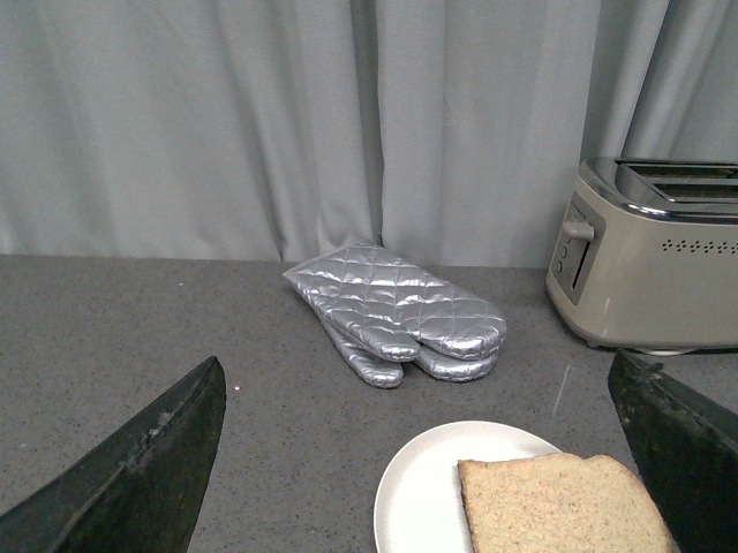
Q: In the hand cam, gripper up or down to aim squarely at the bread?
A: down
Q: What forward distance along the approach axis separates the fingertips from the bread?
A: 14.4 centimeters
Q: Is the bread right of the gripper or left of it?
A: right
